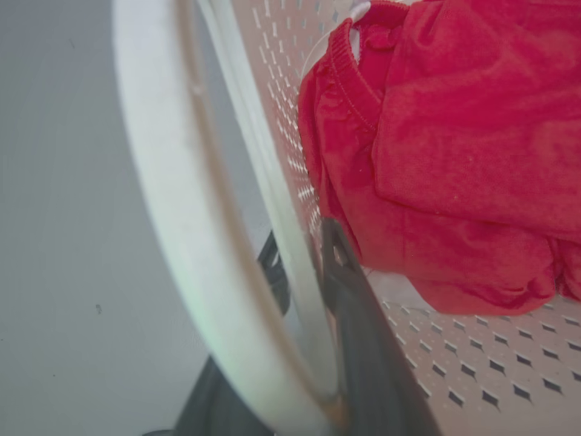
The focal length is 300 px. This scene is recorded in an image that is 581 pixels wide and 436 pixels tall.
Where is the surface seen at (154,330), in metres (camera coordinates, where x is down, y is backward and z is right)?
(0.175, -0.480, -0.210)

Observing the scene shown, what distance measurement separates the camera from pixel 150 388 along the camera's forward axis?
1.578 ft

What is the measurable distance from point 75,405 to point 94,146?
1.380ft

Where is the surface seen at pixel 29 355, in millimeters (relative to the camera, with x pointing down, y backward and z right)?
(227, -508, -429)

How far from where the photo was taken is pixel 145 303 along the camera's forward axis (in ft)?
1.580

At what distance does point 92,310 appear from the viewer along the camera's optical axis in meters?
0.494

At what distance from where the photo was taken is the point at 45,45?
502 millimetres

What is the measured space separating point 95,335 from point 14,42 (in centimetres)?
51.7

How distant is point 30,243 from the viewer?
50.7 cm

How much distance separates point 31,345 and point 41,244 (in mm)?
168

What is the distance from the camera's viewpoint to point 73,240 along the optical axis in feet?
1.631

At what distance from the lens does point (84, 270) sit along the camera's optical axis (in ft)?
1.625

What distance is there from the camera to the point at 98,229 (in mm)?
491

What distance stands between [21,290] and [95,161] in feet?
0.818

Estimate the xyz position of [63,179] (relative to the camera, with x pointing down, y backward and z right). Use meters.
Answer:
(-0.063, -0.499, -0.367)

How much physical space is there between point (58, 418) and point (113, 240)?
0.314m

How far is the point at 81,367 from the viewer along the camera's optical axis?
0.498 metres

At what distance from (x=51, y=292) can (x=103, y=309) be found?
9.6cm
